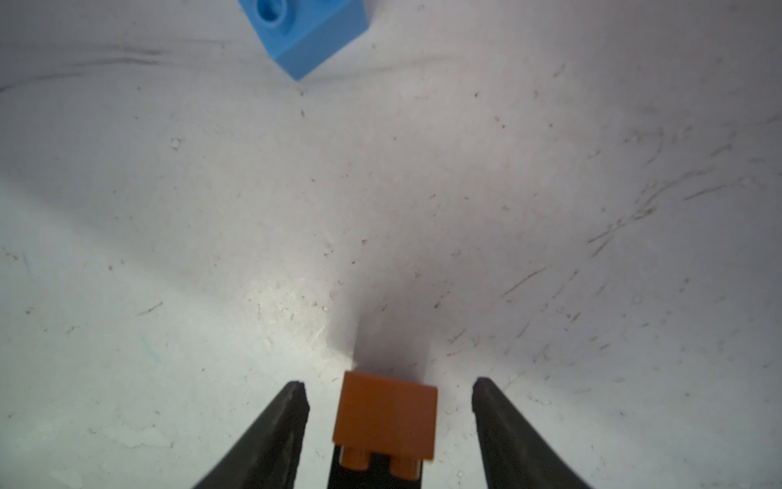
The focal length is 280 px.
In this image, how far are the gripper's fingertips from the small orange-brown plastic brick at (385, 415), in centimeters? 0.6
